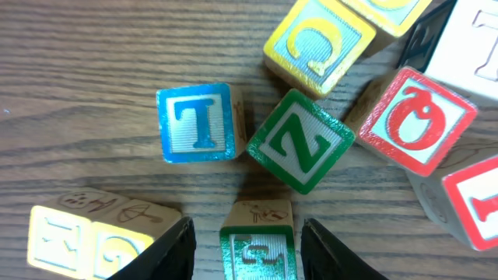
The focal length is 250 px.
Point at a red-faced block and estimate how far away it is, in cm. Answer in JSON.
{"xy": [410, 117], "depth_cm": 8.8}
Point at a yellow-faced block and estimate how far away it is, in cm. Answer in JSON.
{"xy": [322, 36], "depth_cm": 8.9}
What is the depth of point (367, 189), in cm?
12.1
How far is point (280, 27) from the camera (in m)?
0.091
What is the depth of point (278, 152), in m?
0.095
